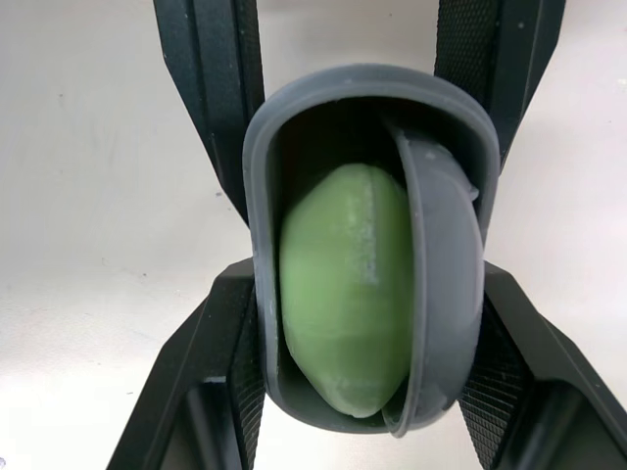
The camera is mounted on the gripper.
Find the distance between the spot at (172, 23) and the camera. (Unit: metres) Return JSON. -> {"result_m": 0.061}
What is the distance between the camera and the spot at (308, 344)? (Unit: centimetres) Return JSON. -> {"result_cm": 6.0}
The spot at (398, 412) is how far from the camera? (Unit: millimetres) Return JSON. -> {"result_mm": 63}
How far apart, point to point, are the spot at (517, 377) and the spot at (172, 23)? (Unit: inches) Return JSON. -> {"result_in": 3.0}
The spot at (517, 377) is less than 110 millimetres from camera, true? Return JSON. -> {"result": true}
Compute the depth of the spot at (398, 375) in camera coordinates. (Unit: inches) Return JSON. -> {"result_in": 2.4}
